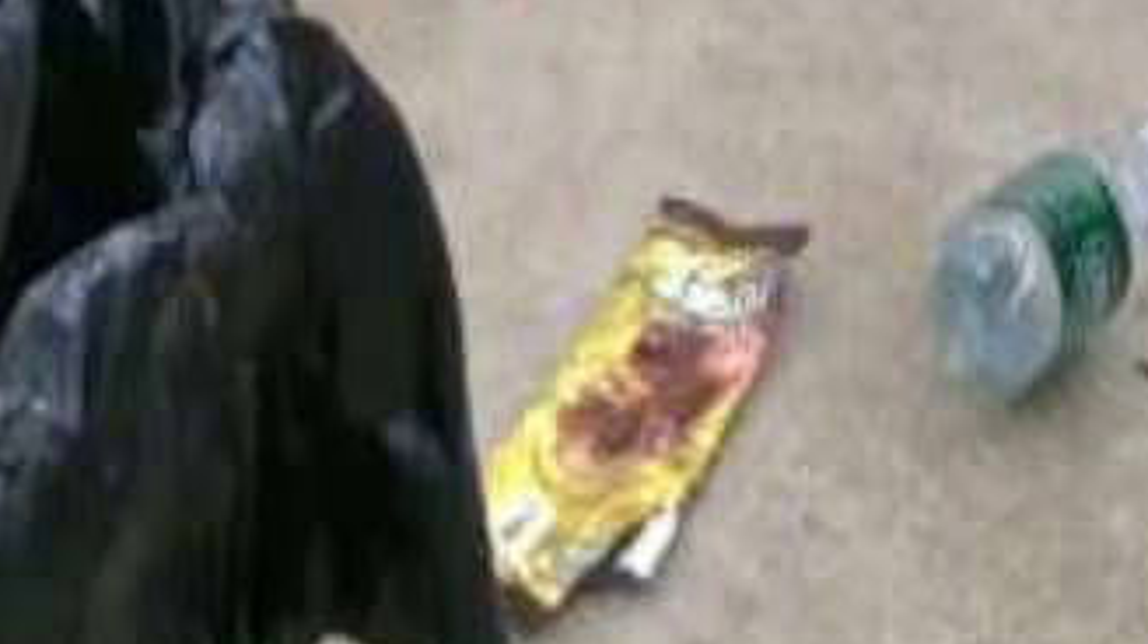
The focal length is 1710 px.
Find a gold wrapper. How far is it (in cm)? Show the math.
Position in the image: (638, 400)
Opposite edges: (557, 364), (718, 457)
Size in pixels = √((718 − 557)² + (457 − 364)²) = 186 px
Physical size ≈ 7.4 cm
Distance = focal length × physical size ÷ size in pixels = 1710 × 7.4 ÷ 186 = 68.0 cm
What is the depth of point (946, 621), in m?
0.621
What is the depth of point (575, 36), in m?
0.937
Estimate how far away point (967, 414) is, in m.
0.697
